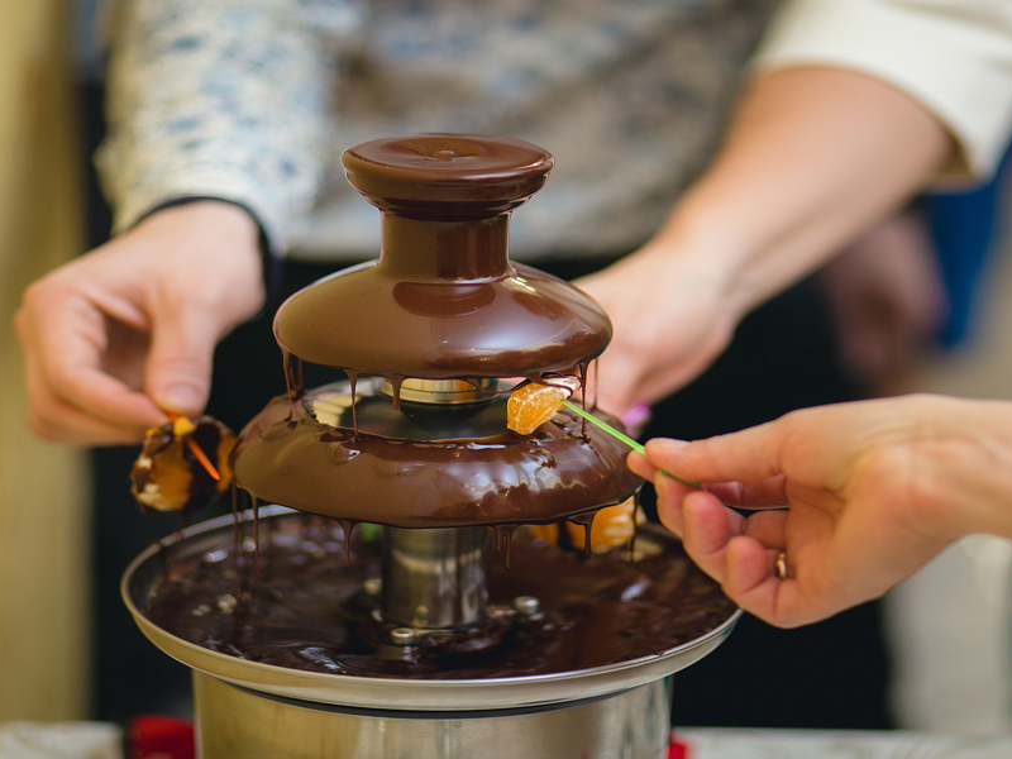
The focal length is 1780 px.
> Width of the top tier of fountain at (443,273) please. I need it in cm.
13.8
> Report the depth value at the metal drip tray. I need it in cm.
76.6
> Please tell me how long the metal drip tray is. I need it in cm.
25.4
